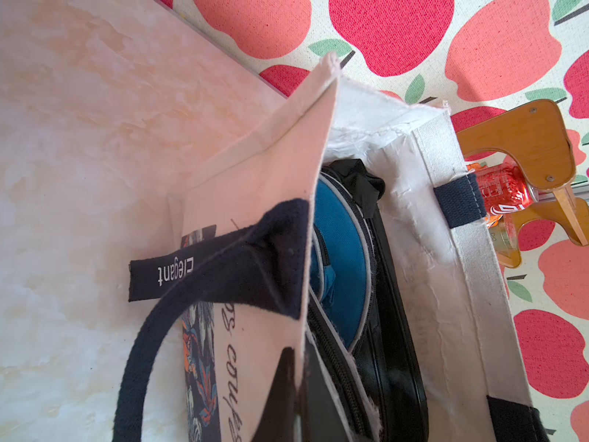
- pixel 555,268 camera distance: 0.665 metres
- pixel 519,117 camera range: 0.315 metres
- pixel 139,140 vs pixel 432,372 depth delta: 0.050 metres
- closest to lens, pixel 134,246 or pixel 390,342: Pixel 390,342
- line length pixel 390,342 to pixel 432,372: 0.051 metres
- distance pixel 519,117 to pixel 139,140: 0.468 metres
